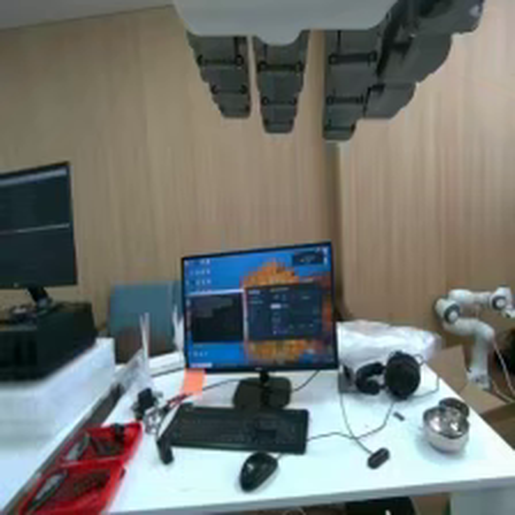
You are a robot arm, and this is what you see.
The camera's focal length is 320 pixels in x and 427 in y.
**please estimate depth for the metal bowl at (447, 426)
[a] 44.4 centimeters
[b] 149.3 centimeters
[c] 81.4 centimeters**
[c]

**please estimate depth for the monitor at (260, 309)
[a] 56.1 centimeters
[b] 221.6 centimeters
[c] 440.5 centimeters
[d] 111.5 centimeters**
[d]

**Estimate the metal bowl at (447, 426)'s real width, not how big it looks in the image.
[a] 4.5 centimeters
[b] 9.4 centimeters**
[b]

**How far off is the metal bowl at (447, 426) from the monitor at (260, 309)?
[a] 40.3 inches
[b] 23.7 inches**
[b]

